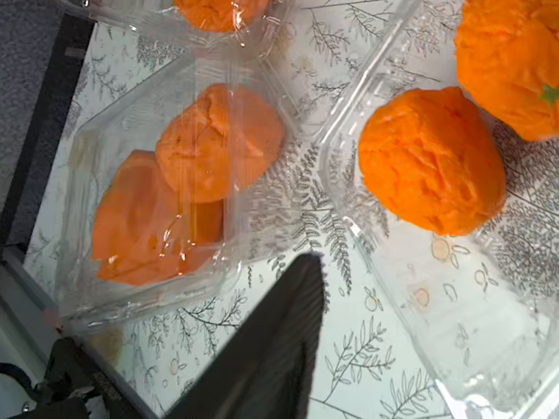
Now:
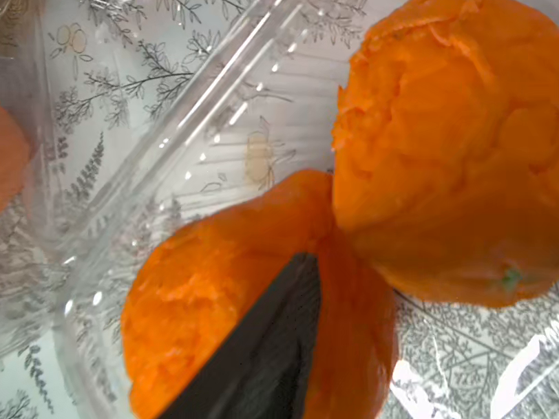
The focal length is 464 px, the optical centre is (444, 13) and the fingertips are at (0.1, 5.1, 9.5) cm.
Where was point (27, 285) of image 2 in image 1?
[277, 223]
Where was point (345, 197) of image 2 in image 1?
[471, 74]
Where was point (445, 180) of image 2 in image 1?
[507, 39]
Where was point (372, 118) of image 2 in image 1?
[471, 22]
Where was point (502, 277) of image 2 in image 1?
[542, 91]
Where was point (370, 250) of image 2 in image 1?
[488, 99]
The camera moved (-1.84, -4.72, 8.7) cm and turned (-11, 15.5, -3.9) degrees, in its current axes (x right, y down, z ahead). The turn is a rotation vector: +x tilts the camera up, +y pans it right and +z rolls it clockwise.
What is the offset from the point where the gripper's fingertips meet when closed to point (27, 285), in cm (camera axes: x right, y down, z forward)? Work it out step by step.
In image 1: (277, 223)
Lens distortion: small
Corrected for the turn = (277, 223) rotated by (11, -15.5, 3.9) degrees = (121, 128)
Disparity in y = 128 - 285 = -157 px
Pixels from centre = 128 - 13 = 115 px
Depth = (focal length * move down - pixels from centre * move ahead) / disparity = (464 * (-4.72) - 115 * 8.7) / (-157) = (-2190.08 - 1000.5) / (-157) = -3190.58 / (-157) = 20.3 cm
Right of the camera ~ -18.4 cm
Down from the camera ~ 11.2 cm
From the fingertips = (right, down, depth) - fingertips = (-18.4, 11.2, 20.3) - (0.1, 5.1, 9.5) = (-18.5, 6.1, 10.8) cm
Between the fingers? no
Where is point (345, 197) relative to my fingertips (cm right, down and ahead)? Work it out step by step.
In image 1: (471, 74)
Lens distortion: small
Corrected for the turn = (471, 74) rotated by (11, -15.5, 3.9) degrees = (343, -18)
Disparity in y = -18 - 197 = -215 px
Pixels from centre = -18 - 13 = -31 px
Depth = (focal length * move down - pixels from centre * move ahead) / disparity = (464 * (-4.72) - (-31) * 8.7) / (-215) = (-2190.08 - (-269.7)) / (-215) = -1920.38 / (-215) = 8.9 cm
Right of the camera ~ -1.9 cm
Down from the camera ~ 3.3 cm
From the fingertips = (right, down, depth) - fingertips = (-1.9, 3.3, 8.9) - (0.1, 5.1, 9.5) = (-2.0, -1.8, -0.6) cm
Between the fingers? no
